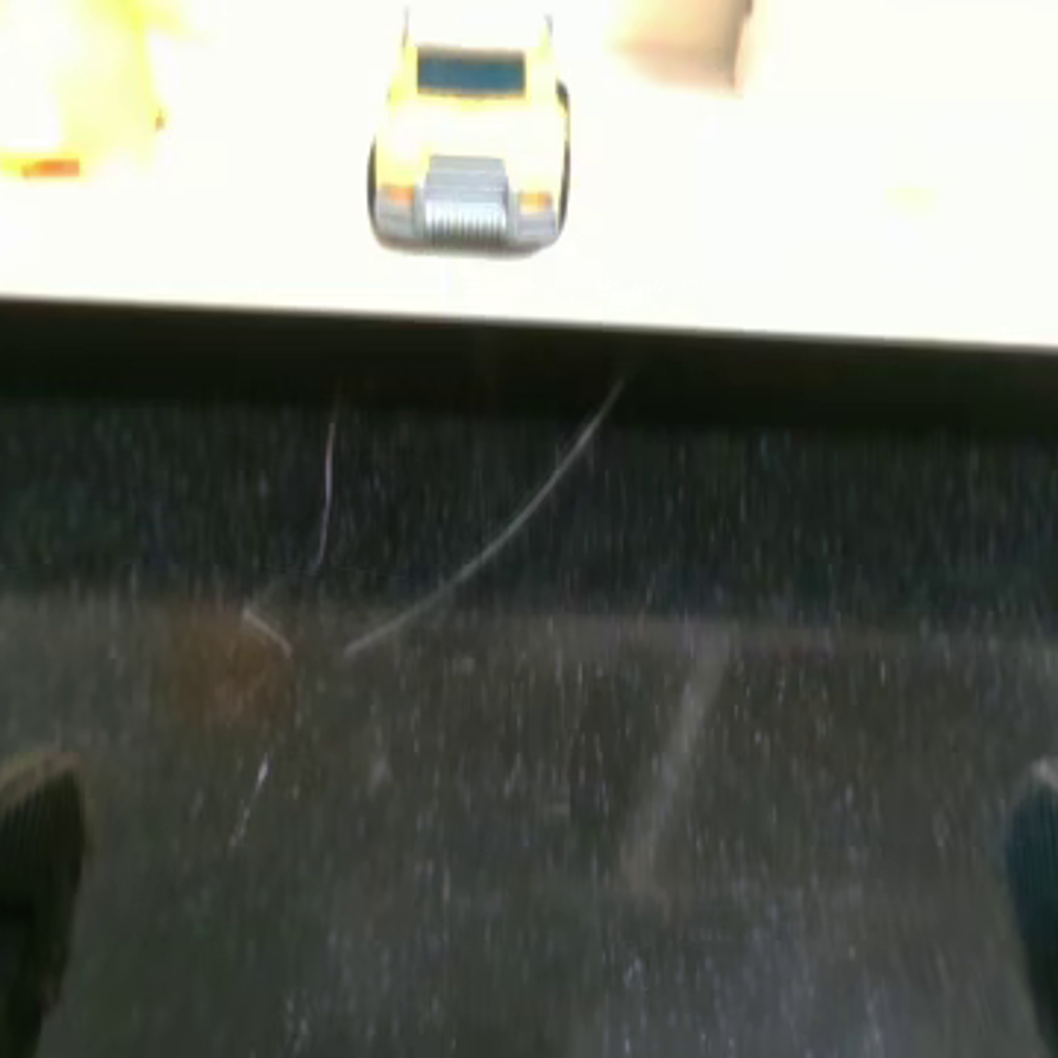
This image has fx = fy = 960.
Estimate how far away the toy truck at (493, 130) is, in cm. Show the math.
Physical span ≈ 5.4 cm
Edge pixels: (380, 130), (568, 130)
Span in the image = 568 - 380 = 188 px
Depth = focal length * physical span / span in the image = 960 * 5.4 / 188 = 27.6 cm
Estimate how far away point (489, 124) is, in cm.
27.1
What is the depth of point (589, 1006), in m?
0.237
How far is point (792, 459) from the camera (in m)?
0.381
